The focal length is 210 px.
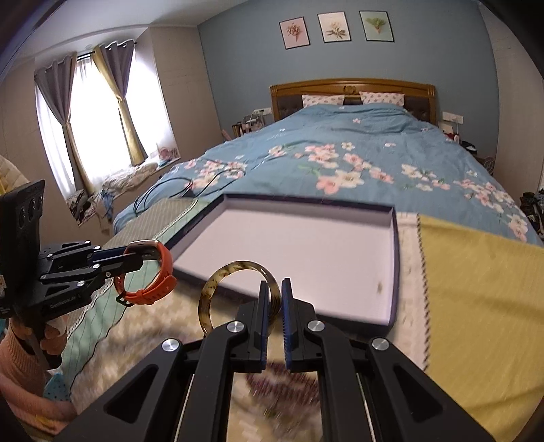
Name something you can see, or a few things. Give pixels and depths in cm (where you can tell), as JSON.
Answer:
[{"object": "woven cloth", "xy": [476, 289]}, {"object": "tortoiseshell bangle", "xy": [218, 289]}, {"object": "tray", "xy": [394, 258], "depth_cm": 20.0}]

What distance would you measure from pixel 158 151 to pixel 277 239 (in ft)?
8.927

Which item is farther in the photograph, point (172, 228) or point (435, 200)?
point (435, 200)

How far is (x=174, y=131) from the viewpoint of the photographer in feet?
6.837

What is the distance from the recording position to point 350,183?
1.764ft

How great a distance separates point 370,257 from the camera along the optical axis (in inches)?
9.33

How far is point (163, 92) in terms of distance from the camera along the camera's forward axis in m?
1.758

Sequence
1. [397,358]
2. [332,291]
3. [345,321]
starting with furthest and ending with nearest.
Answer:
[332,291], [345,321], [397,358]

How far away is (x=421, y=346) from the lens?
0.135m

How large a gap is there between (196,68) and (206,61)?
0.227 metres

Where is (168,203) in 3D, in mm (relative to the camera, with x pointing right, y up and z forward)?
(-270, 82, 486)

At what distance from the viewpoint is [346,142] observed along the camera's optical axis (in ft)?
2.780

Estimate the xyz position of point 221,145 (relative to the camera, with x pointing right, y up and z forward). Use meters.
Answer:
(-0.349, 0.612, 1.297)

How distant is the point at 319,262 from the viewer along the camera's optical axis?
0.246 m

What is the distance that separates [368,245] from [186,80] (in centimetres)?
289.2

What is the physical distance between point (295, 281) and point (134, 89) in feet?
9.503

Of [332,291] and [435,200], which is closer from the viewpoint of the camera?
[332,291]

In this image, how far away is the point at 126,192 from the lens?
173.8 cm
